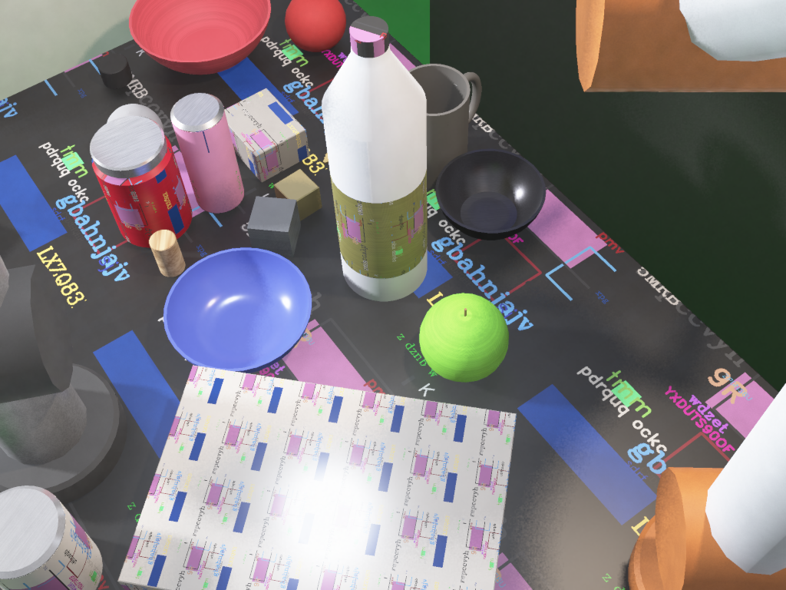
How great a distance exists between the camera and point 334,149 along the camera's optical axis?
810mm

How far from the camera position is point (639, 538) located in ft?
2.592

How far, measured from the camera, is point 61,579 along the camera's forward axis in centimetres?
75.1

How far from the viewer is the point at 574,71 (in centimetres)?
128.0

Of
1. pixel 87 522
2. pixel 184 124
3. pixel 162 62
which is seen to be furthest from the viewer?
pixel 162 62

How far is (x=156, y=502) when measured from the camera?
796 mm

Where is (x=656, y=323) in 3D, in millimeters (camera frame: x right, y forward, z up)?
(260, 945, -28)

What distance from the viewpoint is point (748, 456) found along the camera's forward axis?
576 mm

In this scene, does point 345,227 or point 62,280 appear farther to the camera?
point 62,280

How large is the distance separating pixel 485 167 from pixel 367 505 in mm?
414

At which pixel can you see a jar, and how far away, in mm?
(140, 179), 929 mm

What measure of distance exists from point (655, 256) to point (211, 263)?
0.671 meters

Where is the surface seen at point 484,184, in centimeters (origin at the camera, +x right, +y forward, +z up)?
(10.0, 104.0, 12.0)

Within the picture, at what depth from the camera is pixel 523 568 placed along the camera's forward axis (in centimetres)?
81.2

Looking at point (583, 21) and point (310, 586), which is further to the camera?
point (310, 586)

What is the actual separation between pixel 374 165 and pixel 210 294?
0.851 ft

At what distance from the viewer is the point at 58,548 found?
72.7cm

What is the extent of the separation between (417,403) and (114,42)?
2.646ft

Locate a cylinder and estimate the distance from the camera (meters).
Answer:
(114, 71), 1.137 meters
